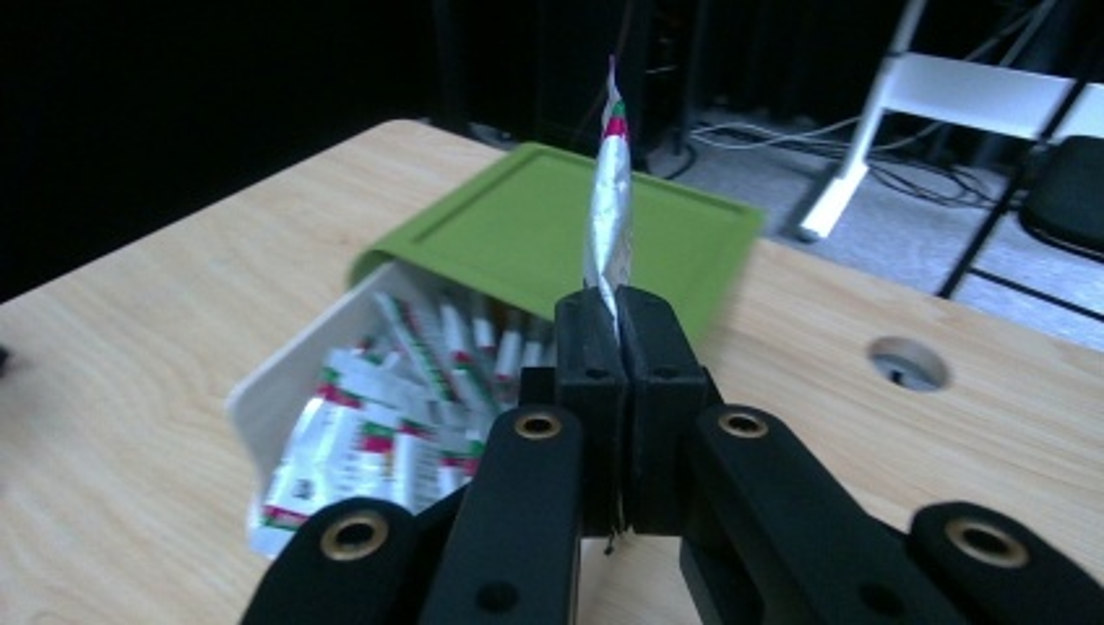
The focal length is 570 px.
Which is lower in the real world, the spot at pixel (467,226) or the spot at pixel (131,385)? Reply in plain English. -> Of the spot at pixel (467,226) and the spot at pixel (131,385), the spot at pixel (131,385) is lower.
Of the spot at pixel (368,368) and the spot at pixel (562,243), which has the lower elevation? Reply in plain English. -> The one that's lower is the spot at pixel (368,368).
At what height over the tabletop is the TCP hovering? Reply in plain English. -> The tool tip's height over the tabletop is 7.5 inches.
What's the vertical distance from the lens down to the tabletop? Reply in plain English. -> The lens's height over the tabletop is 10.7 inches.
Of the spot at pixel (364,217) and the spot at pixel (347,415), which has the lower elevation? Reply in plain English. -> Of the spot at pixel (364,217) and the spot at pixel (347,415), the spot at pixel (364,217) is lower.
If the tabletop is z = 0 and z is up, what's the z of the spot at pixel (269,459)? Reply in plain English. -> Relative to the tabletop, the height of the spot at pixel (269,459) is 3.0 inches.
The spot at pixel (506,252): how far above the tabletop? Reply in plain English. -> Measured up from the tabletop, the spot at pixel (506,252) is at 4.9 inches.
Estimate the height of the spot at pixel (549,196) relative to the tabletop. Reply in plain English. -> Measured up from the tabletop, the spot at pixel (549,196) is at 4.9 inches.
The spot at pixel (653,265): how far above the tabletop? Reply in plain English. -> Measured up from the tabletop, the spot at pixel (653,265) is at 4.9 inches.
